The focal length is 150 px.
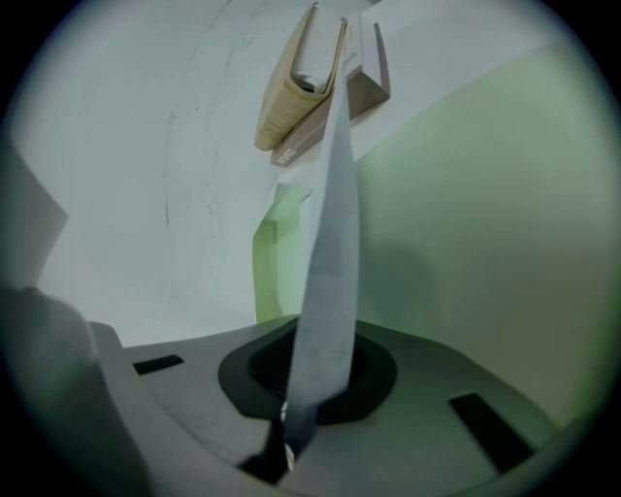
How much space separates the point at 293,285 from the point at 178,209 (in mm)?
397

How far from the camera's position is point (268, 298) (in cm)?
34.0

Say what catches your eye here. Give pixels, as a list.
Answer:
- sheet (330, 243)

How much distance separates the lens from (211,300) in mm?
499

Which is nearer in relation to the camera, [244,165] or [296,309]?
[296,309]

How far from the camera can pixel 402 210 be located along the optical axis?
110 millimetres

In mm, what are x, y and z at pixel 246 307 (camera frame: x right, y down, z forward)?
(-286, 274, 586)

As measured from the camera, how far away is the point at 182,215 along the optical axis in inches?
13.46

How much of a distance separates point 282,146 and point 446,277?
0.29 meters

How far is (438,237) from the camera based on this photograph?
0.09m

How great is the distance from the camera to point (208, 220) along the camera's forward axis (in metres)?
0.38

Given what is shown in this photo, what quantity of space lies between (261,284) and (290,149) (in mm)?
292

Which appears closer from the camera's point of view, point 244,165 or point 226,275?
point 244,165

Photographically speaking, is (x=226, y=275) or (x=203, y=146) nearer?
(x=203, y=146)

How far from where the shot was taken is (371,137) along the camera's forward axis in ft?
0.42

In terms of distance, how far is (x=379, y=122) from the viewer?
11.6 cm

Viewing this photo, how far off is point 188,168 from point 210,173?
62 mm

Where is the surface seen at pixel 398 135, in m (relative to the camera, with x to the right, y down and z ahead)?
(0.078, -0.099, 0.103)
